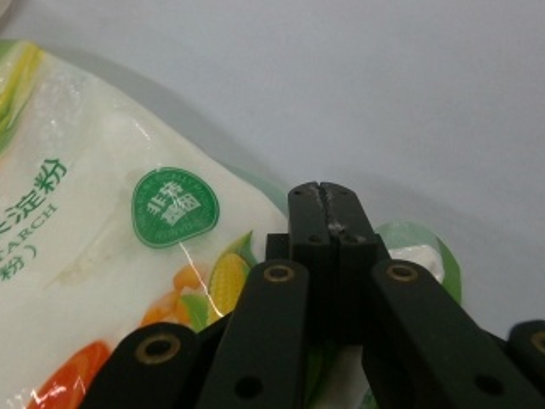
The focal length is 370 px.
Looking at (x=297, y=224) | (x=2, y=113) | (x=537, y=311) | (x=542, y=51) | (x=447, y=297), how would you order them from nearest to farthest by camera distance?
(x=447, y=297) < (x=297, y=224) < (x=537, y=311) < (x=542, y=51) < (x=2, y=113)

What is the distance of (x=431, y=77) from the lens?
137 mm

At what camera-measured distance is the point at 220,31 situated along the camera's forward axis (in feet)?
0.551

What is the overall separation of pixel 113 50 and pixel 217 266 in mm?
132

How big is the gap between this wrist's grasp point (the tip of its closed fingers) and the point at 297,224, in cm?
2.8

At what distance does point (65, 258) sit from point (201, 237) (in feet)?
0.156

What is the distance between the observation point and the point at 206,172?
123 millimetres

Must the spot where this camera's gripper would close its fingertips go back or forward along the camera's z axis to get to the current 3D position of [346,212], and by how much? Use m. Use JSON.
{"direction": "back", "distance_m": 0.021}

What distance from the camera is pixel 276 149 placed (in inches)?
5.66

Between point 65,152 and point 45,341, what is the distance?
0.068 meters

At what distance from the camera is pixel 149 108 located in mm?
165

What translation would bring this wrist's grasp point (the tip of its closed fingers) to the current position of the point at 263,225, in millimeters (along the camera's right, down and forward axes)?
(-19, 0, 2)

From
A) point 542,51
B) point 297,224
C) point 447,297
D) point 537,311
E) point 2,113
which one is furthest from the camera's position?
point 2,113

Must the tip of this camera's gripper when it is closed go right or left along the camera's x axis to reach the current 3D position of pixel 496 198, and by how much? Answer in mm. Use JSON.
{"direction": "right", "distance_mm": 59}

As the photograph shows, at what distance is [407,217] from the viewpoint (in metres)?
0.124

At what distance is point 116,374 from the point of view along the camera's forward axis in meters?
0.054

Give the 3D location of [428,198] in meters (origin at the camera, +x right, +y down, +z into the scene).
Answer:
(0.054, -0.002, 0.124)

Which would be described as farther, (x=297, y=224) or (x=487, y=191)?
(x=487, y=191)

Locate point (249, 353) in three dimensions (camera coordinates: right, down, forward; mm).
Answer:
(-3, 22, 54)

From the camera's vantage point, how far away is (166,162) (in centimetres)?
12.8

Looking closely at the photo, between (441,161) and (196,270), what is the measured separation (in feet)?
0.294

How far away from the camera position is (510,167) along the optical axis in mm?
121

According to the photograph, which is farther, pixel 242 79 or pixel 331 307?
pixel 242 79

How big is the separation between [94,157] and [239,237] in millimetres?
65

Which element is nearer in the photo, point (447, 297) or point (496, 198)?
point (447, 297)

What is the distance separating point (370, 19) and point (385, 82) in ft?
0.109

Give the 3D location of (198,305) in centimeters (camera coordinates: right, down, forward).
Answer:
(-2.0, 2.8, 10.3)
